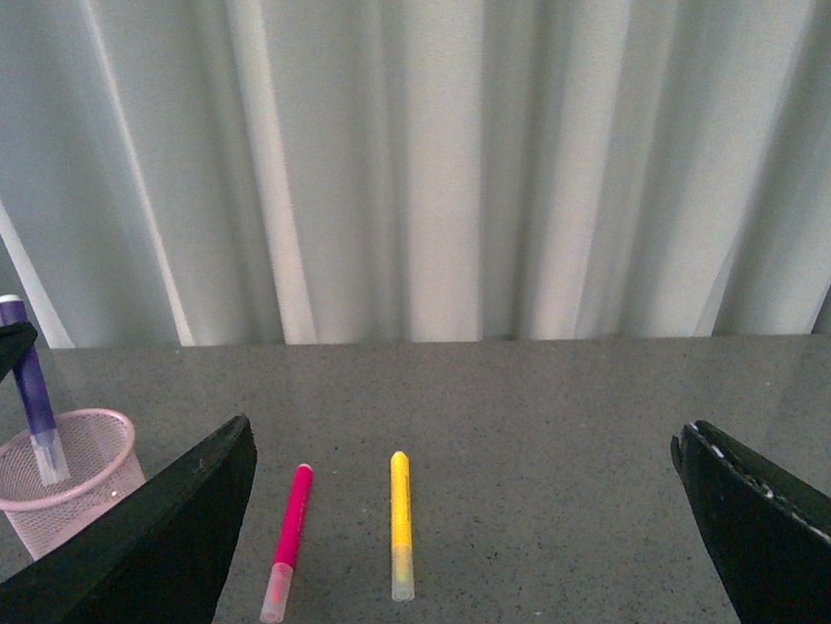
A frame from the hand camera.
To bring the tool in line with the purple pen located at x=47, y=445, nudge it left.
To bring the tool in line with the pink pen located at x=283, y=566, nudge it left.
To aim directly at the pink pen located at x=283, y=566, the end effector must shift, in its own camera frame, down.
In the pointing direction, the distance still to close between the jaws and the purple pen located at x=47, y=445 is 18 cm.
